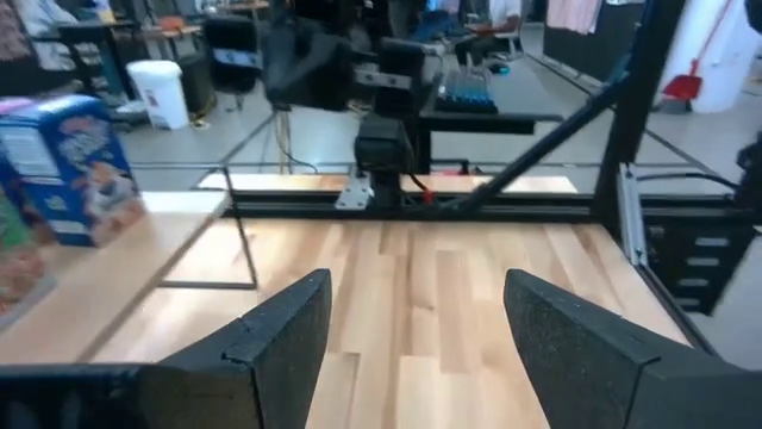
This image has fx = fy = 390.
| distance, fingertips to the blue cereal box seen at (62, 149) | 35.4 centimeters |
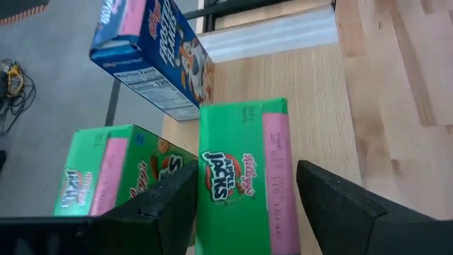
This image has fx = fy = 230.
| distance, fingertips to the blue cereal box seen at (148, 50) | 10.5 centimeters |
